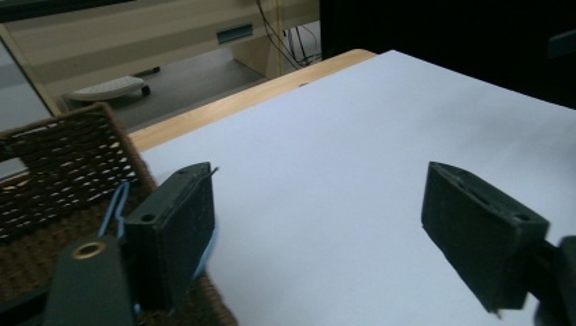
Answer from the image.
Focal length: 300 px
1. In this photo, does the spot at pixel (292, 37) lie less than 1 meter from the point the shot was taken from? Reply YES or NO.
NO
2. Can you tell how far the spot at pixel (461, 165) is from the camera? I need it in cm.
39.8 centimeters
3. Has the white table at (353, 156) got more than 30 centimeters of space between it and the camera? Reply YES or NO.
YES
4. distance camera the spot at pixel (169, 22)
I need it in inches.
52.2 inches
